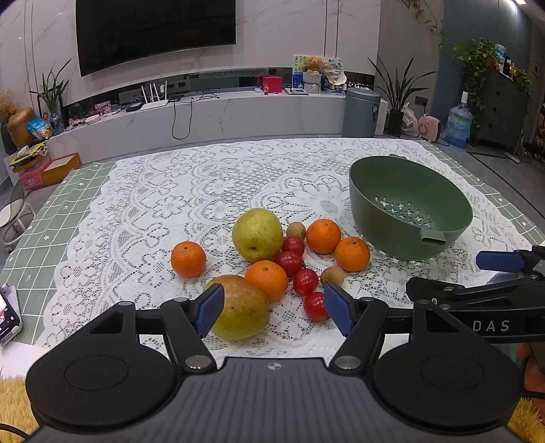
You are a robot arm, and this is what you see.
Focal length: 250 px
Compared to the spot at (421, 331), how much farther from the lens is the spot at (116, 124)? 1.38 meters farther.
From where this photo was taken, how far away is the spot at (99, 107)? It's about 1.52 meters away.
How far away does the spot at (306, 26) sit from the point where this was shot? It's about 1.47 meters away.
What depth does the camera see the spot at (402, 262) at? Roughly 0.32 meters from the viewpoint.
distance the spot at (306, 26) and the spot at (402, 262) 1.95 meters
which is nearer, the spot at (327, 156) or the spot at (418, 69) It's the spot at (327, 156).
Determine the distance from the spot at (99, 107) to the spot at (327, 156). 1.96 meters
